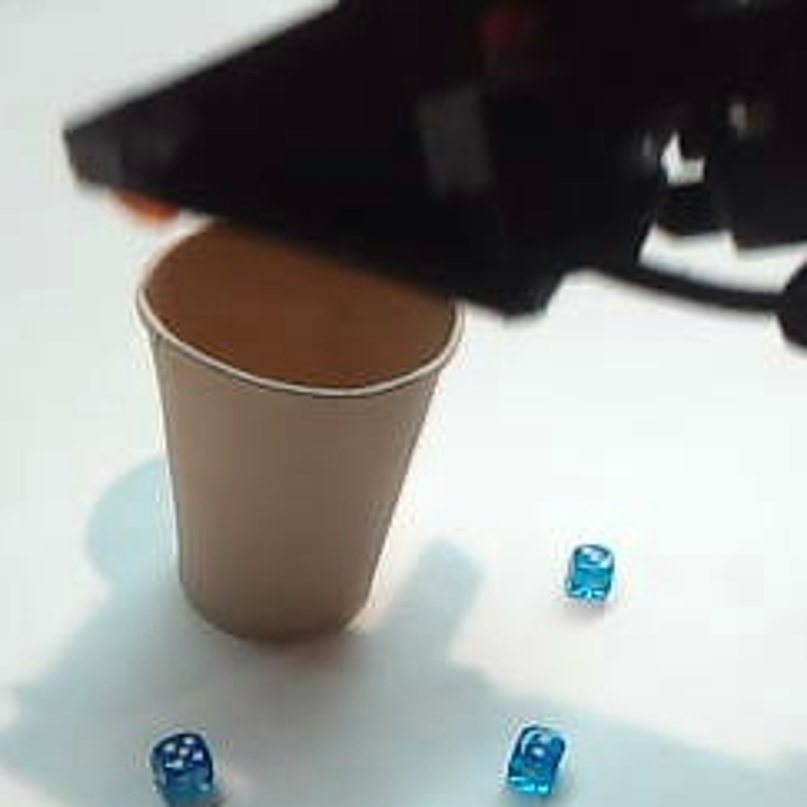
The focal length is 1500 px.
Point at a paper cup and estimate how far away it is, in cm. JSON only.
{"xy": [287, 506], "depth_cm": 35.3}
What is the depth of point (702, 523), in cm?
45.7
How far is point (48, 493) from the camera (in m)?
0.422
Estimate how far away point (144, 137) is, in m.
0.235
